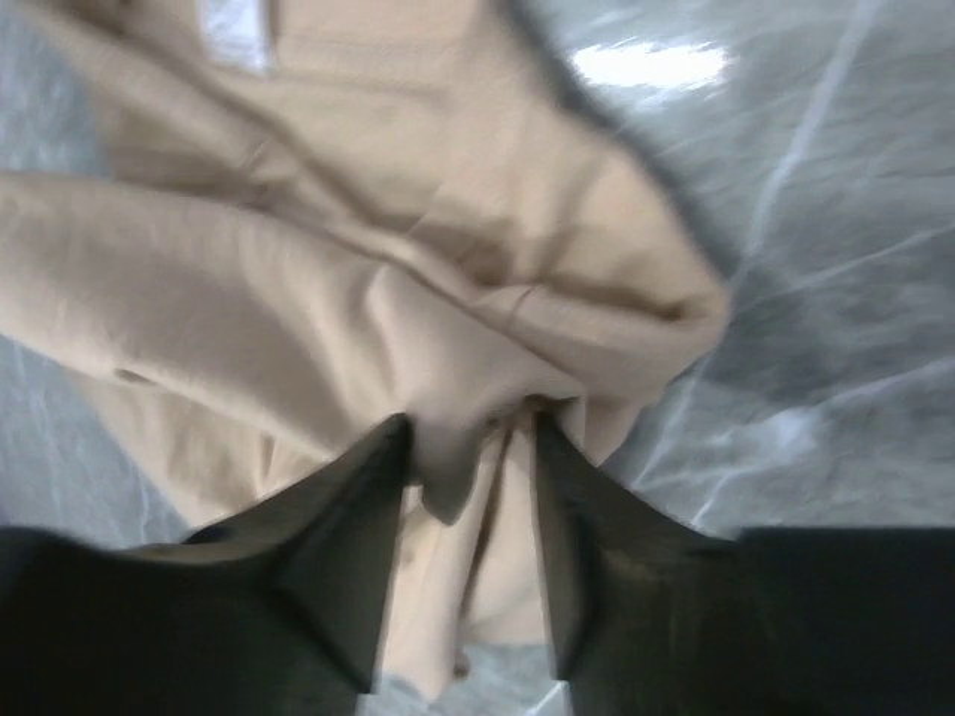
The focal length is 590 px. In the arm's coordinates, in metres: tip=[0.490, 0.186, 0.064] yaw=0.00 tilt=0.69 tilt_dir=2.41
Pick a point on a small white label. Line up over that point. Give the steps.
Small white label: pixel (233, 26)
Spot straight below the gripper: (468, 427)
Offset right in the picture ≈ -0.110 m
Offset up in the picture ≈ 0.097 m
Picture right, in the arm's axes = (cos(yaw), sin(yaw)) = (cos(0.00), sin(0.00)) = (1.000, 0.000)
Picture up, in the arm's axes = (-sin(yaw), cos(yaw)) = (0.000, 1.000)
Move = offset right × picture right + offset up × picture up = -0.110 × (1.000, 0.000) + 0.097 × (0.000, 1.000) = (-0.110, 0.097) m
Goal = tip + move = (0.490, 0.186) + (-0.110, 0.097) = (0.380, 0.283) m
Length of the move = √((-0.110)² + 0.097²) = 0.147 m
Already lined up (within 0.02 m)? 0.147 ≥ 0.02, so no
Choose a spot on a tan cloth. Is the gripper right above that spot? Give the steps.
Tan cloth: pixel (366, 231)
Spot straight below the gripper: (468, 427)
Offset right in the picture ≈ -0.055 m
Offset up in the picture ≈ 0.038 m
Picture right, in the arm's axes = (cos(yaw), sin(yaw)) = (cos(0.00), sin(0.00)) = (1.000, 0.000)
Picture up, in the arm's axes = (-sin(yaw), cos(yaw)) = (0.000, 1.000)
Move = offset right × picture right + offset up × picture up = -0.055 × (1.000, 0.000) + 0.038 × (0.000, 1.000) = (-0.055, 0.038) m
Goal = tip + move = (0.490, 0.186) + (-0.055, 0.038) = (0.435, 0.224) m
Length of the move = √((-0.055)² + 0.038²) = 0.067 m
Lined up (within 0.02 m)? 0.067 ≥ 0.02, so no
